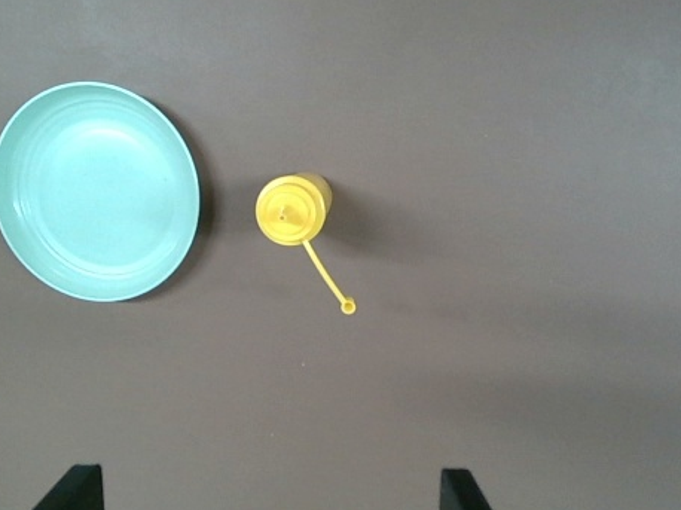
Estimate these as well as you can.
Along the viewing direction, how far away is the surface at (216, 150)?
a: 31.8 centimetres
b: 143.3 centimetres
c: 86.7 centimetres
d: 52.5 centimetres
d
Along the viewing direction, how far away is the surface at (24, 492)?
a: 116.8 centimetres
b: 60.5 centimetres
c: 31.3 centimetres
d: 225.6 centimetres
b
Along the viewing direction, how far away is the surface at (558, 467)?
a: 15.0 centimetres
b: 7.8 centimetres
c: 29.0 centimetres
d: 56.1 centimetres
d
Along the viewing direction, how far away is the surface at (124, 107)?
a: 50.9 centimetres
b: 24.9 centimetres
a
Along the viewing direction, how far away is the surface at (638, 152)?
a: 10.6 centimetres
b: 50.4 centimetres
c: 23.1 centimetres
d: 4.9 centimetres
b
